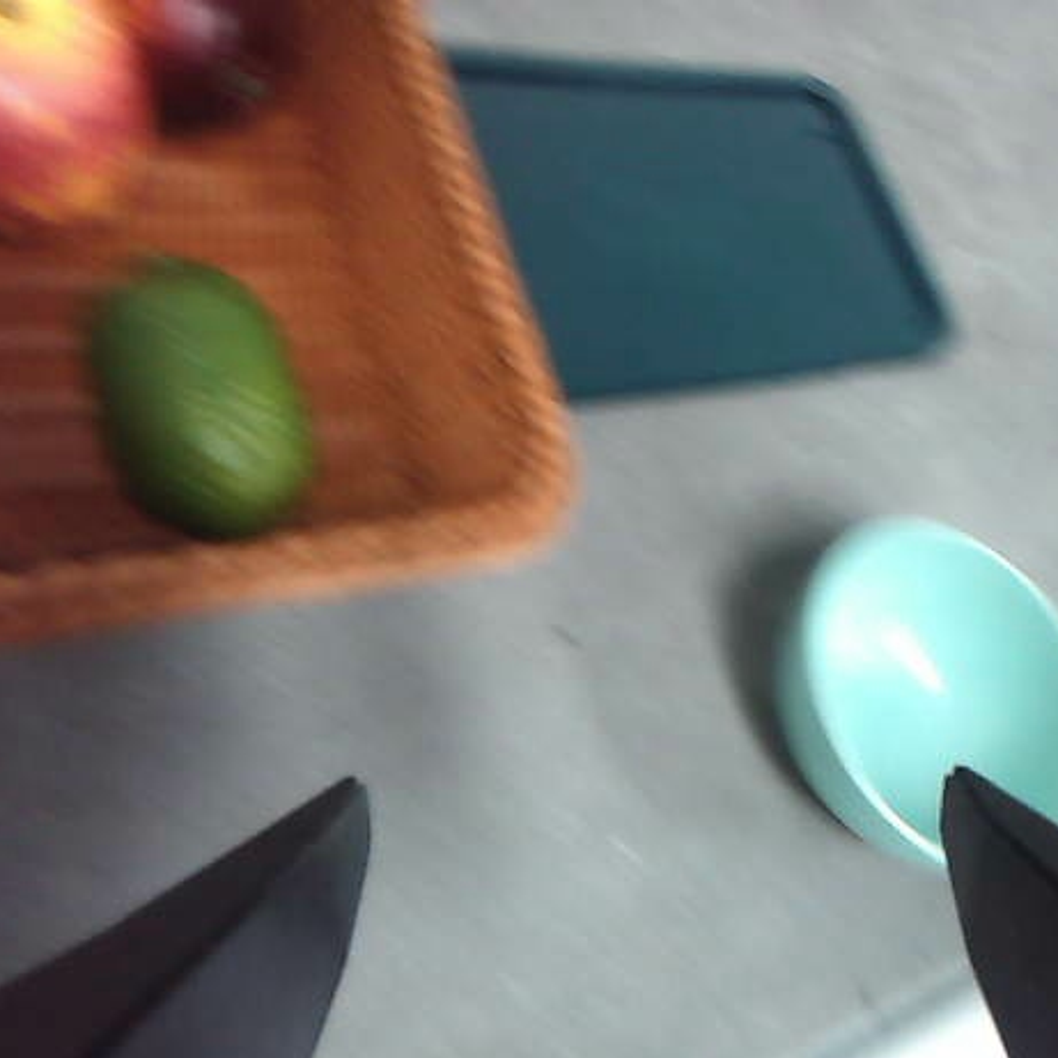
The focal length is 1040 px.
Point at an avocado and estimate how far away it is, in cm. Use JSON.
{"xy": [203, 430], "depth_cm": 26.9}
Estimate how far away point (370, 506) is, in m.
0.338
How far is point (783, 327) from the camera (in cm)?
45.9
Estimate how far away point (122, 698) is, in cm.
29.0
